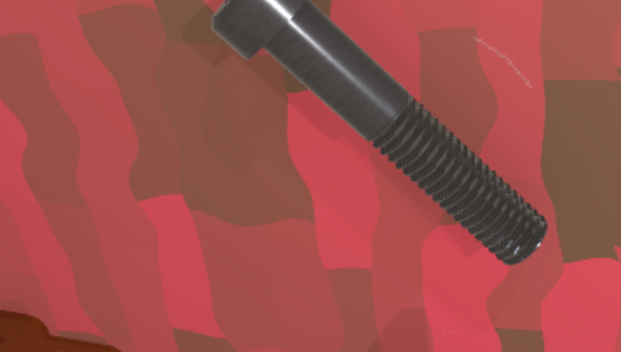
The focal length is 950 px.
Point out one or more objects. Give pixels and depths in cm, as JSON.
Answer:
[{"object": "key", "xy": [37, 340], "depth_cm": 34.0}, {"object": "bolt", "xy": [374, 103], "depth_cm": 21.9}]

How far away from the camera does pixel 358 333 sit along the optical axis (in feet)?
0.97

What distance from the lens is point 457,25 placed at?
0.725 feet

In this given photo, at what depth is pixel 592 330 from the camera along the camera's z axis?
26.8 centimetres

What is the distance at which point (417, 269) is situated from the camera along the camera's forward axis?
0.27 metres

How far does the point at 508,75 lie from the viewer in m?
0.23

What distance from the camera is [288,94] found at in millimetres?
248

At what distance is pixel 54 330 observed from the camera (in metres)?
0.34

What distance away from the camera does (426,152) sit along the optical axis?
22.4 cm

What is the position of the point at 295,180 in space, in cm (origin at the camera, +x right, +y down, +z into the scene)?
(-0.4, 0.1, 26.5)
